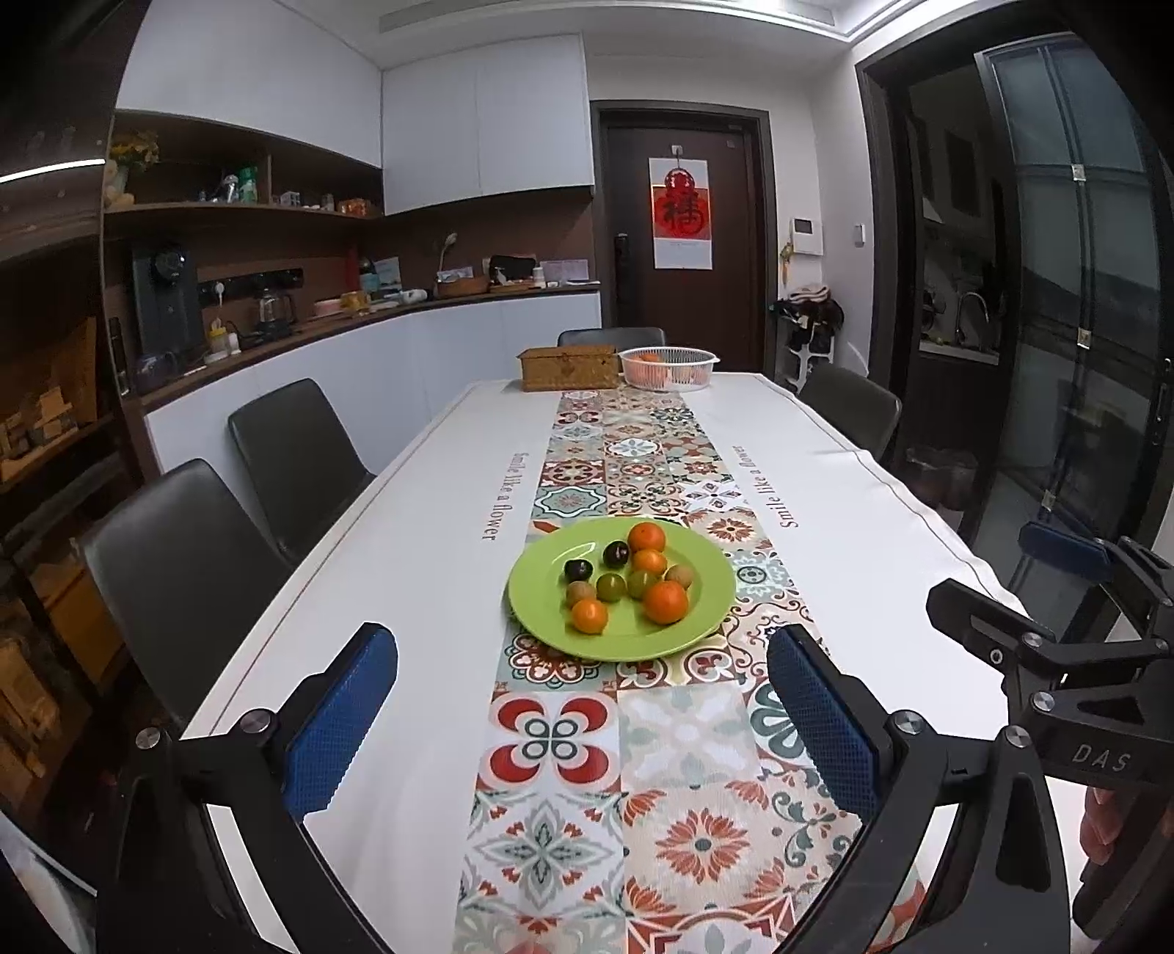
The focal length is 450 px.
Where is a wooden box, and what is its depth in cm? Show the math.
Position in the image: (577, 365)
Edges: (522, 369), (617, 366)
Apparent span = √((617 - 522)² + (369 - 366)²) = 95 px
Physical span ≈ 24.8 cm
Depth = focal length × physical span / apparent span = 450 × 24.8 / 95 = 117.5 cm
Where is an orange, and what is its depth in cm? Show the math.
Position in the image: (666, 601)
Edges: (644, 608), (687, 596)
Apparent span = √((687 - 644)² + (608 - 596)²) = 45 px
Physical span ≈ 3.9 cm
Depth = focal length × physical span / apparent span = 450 × 3.9 / 45 = 39.0 cm
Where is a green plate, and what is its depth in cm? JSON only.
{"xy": [629, 637], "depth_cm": 37.4}
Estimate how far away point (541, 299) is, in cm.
193.8
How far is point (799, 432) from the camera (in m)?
0.814
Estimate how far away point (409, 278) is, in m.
2.103
